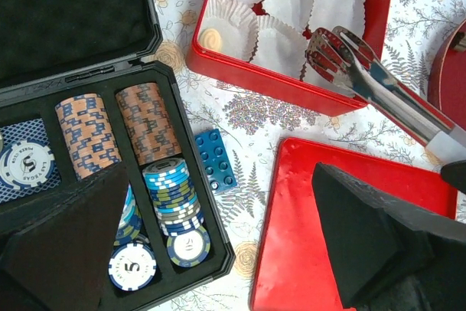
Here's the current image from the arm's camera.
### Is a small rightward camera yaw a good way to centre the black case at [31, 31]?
no

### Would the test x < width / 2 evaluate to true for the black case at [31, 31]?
yes

